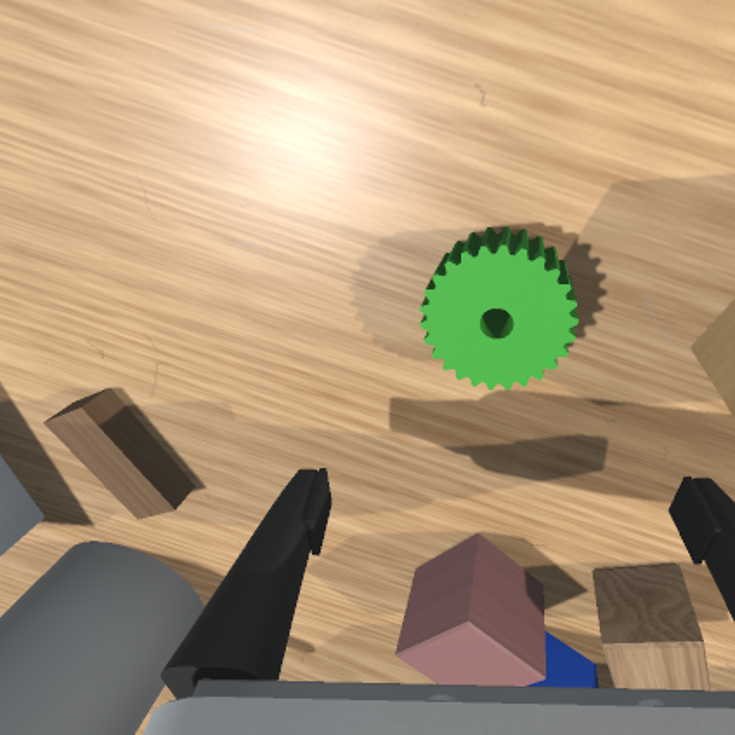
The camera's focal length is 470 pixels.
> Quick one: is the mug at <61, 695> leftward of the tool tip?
Yes.
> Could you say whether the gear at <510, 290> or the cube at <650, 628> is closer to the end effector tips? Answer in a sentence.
It would be the gear.
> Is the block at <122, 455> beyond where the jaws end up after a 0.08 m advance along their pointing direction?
No.
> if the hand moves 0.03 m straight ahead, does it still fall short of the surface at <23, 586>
Yes.
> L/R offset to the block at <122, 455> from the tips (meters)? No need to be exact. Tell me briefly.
Best guess: 0.13 m left.
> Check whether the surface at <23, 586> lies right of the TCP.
No.
